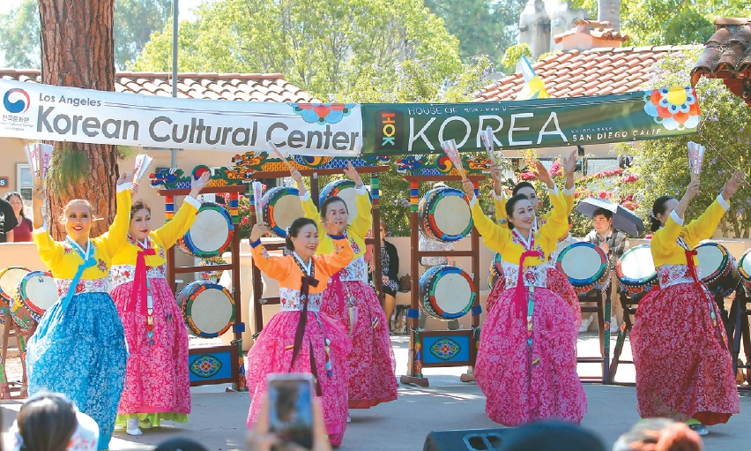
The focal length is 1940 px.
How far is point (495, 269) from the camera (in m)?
15.254
